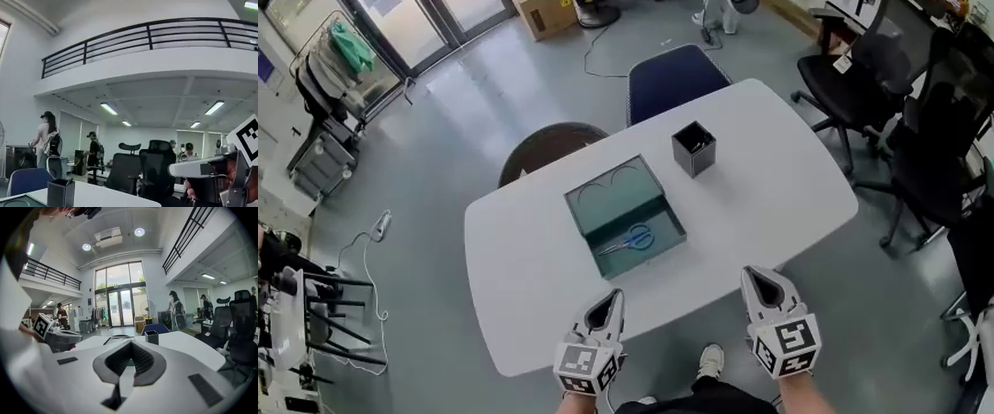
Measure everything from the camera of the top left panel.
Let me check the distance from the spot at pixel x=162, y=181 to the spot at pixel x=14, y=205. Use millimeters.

1700 millimeters

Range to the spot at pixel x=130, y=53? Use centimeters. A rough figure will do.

282 centimeters

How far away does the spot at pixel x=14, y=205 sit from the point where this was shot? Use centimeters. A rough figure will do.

20 centimeters

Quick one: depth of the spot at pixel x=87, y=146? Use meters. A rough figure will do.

6.17 meters

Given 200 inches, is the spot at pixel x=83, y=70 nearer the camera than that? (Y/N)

Y

